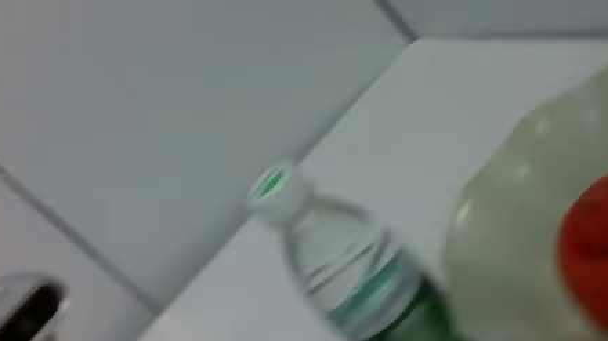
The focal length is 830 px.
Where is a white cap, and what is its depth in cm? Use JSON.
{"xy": [281, 192], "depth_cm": 42.5}
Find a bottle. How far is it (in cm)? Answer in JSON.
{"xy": [351, 268], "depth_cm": 44.0}
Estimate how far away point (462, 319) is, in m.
0.454
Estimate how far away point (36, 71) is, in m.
0.806
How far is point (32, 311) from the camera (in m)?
0.436
